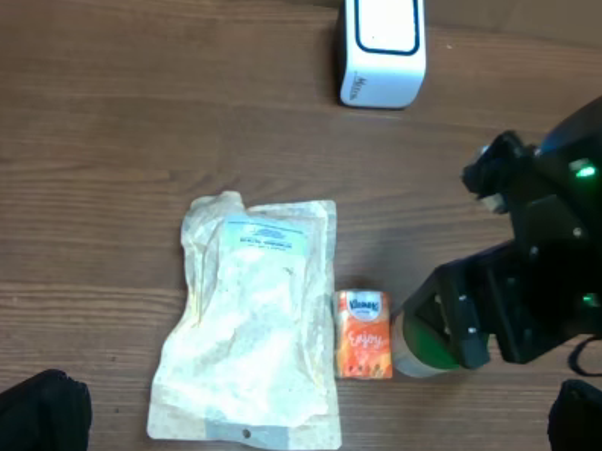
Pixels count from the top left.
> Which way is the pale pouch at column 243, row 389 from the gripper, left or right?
Left
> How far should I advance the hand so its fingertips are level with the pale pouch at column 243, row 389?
Approx. 0.232 m
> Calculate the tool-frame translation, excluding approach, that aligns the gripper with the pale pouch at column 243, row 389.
0.058 m left; 0.225 m down
